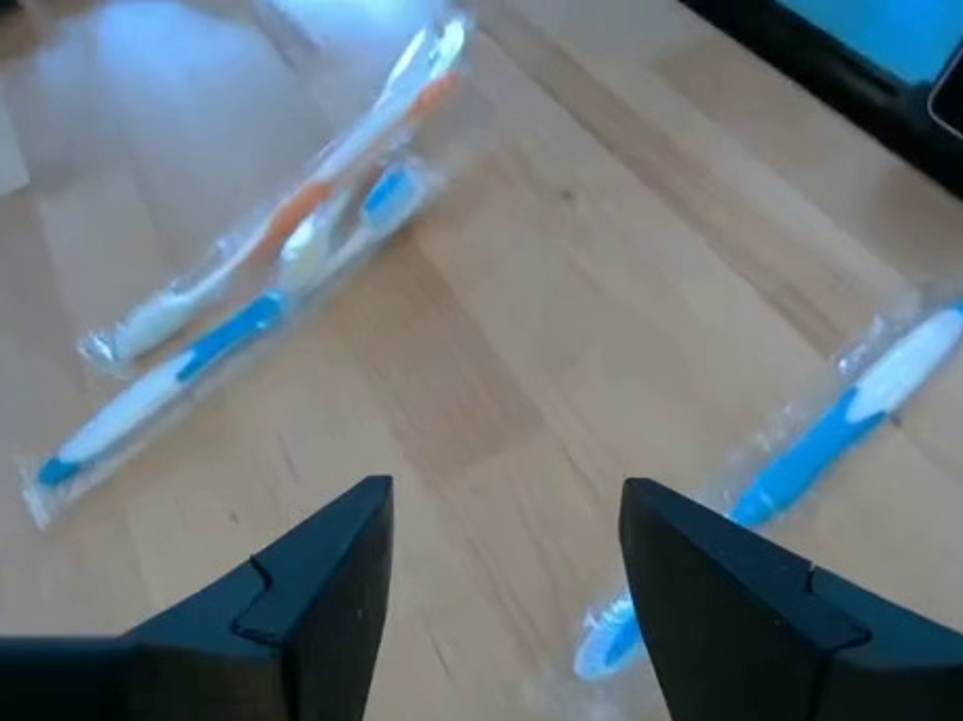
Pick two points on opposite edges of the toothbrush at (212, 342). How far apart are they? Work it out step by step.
True span ≈ 19.5 cm
Edges: (26, 501), (419, 166)
Apparent span = sqrt((419 - 26)^2 + (501 - 166)^2) = 516 px
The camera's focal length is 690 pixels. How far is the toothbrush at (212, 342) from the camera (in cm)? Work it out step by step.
Depth = focal length * true span / apparent span = 690 * 19.5 / 516 = 26.1 cm
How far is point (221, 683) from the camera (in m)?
0.045
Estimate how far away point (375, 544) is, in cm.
8.9
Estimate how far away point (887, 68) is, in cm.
29.0
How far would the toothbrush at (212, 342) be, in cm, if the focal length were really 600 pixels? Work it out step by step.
Depth = focal length * true span / apparent span = 600 * 19.5 / 516 = 22.7 cm
